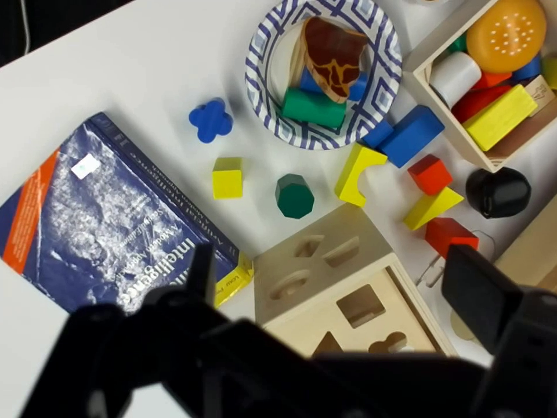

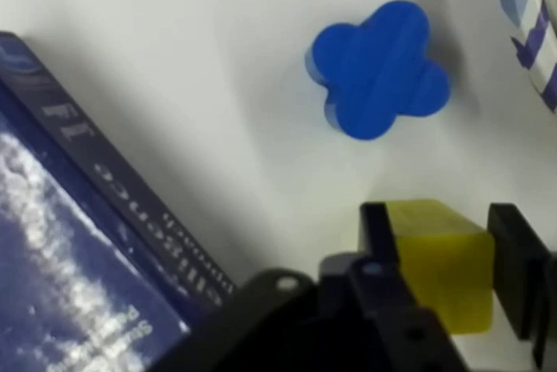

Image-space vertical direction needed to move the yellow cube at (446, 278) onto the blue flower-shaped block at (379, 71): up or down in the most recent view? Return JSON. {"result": "up"}
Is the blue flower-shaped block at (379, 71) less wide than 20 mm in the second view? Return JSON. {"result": false}
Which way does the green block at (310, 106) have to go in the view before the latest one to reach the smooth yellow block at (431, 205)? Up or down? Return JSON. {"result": "down"}
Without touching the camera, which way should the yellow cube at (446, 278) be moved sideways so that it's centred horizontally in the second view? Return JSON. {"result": "left"}
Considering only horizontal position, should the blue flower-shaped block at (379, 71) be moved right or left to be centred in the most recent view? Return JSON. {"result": "left"}
